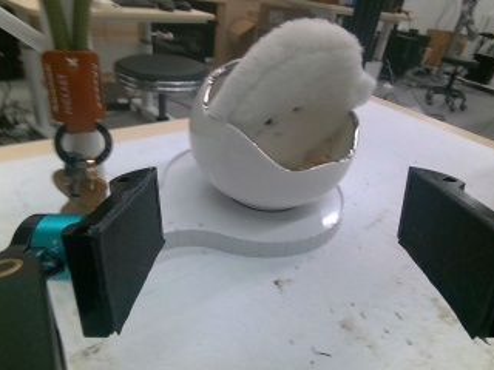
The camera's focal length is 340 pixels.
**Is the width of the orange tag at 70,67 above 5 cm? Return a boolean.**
False

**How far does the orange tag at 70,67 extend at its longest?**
4.1 cm.

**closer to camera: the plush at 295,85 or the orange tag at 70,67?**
The orange tag.

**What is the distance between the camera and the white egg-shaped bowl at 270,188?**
23.9 cm.

